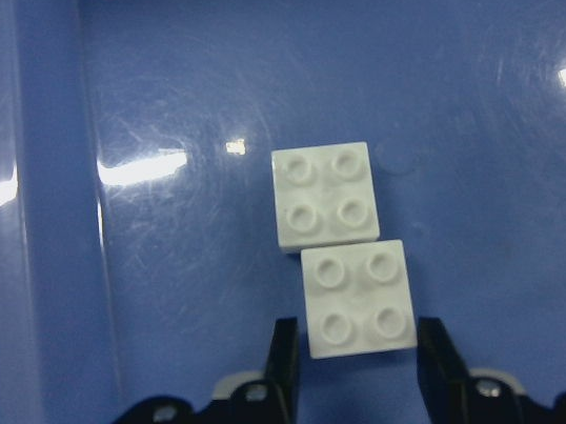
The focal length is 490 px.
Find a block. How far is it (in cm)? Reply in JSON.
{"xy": [356, 284], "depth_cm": 14.6}
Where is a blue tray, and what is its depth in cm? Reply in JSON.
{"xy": [189, 45], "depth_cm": 19.2}
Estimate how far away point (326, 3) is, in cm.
19.8
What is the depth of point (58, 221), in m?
0.158
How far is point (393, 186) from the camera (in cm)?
17.6
